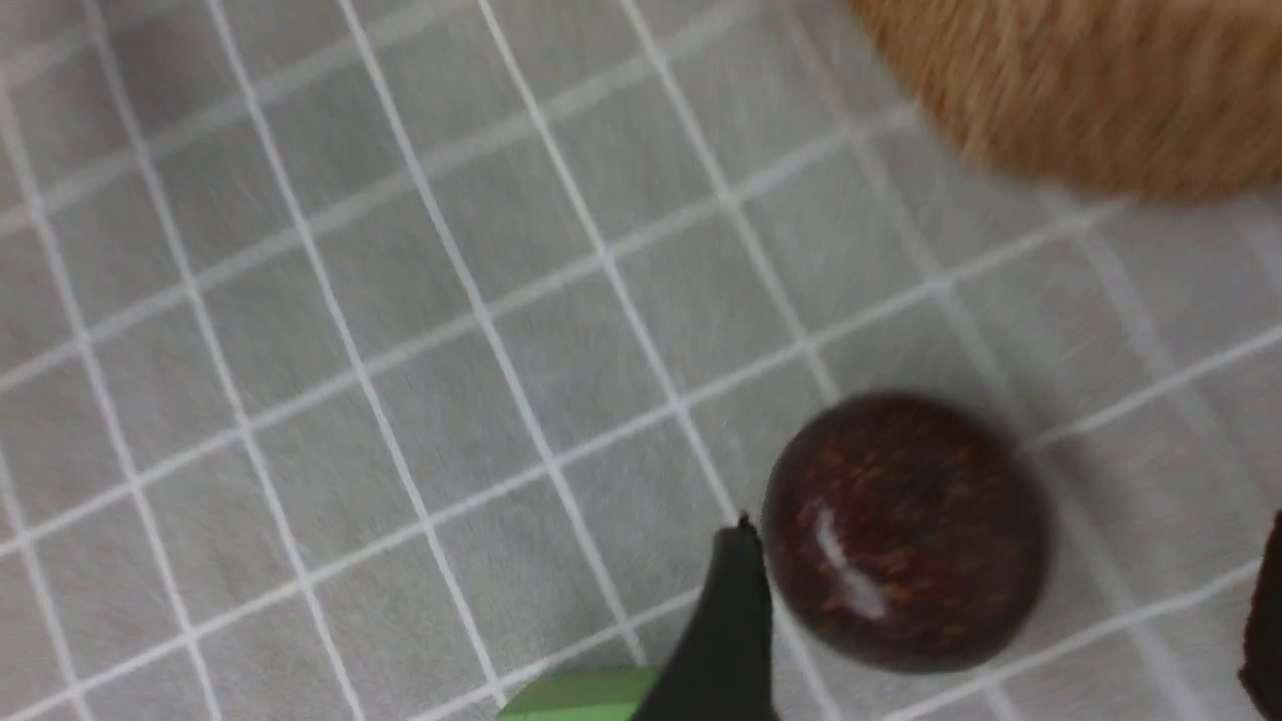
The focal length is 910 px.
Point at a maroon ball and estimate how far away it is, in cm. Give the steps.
Position in the image: (905, 529)
Endpoints: (770, 480), (1040, 587)
Apparent size = √((1040 − 770)² + (587 − 480)²) = 290 px
Real size ≈ 6.2 cm
Depth = focal length × real size ÷ apparent size = 910 × 6.2 ÷ 290 = 19.5 cm
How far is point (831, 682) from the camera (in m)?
0.239
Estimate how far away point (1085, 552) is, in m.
0.233
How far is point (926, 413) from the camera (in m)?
0.206
